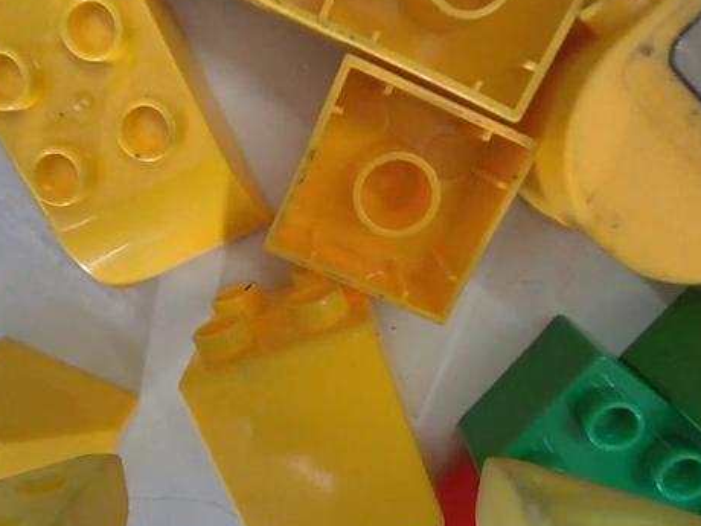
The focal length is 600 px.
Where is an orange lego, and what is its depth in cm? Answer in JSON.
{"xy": [409, 179], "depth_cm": 9.2}
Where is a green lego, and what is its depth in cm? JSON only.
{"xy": [567, 410], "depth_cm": 10.3}
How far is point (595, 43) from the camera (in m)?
0.08
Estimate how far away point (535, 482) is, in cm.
8.0
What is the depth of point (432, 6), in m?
0.08
